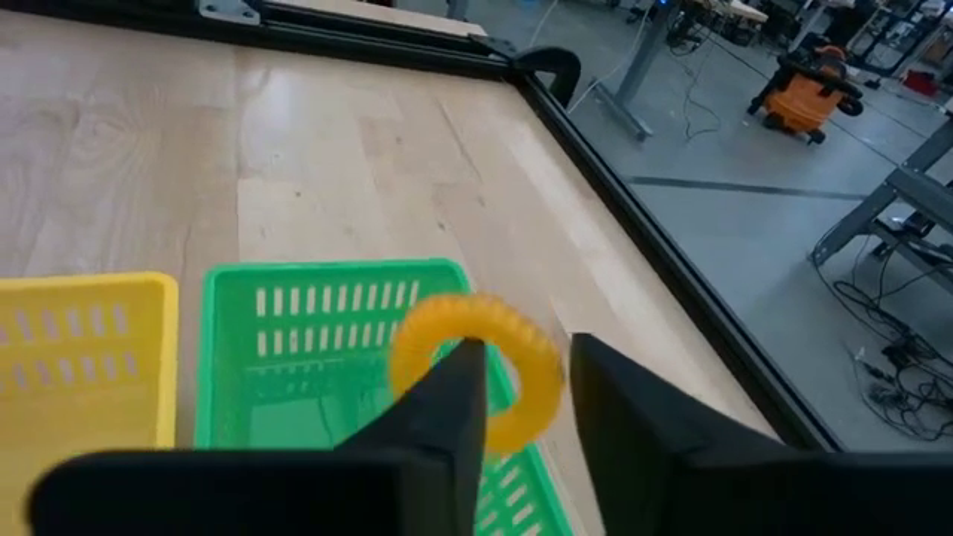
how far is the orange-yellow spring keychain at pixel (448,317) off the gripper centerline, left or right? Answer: Left: 0.7 inches
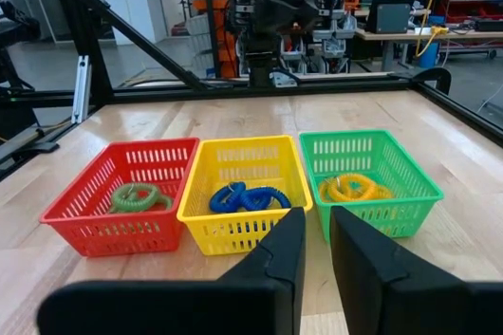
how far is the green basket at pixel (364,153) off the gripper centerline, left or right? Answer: Right: 3.4 inches
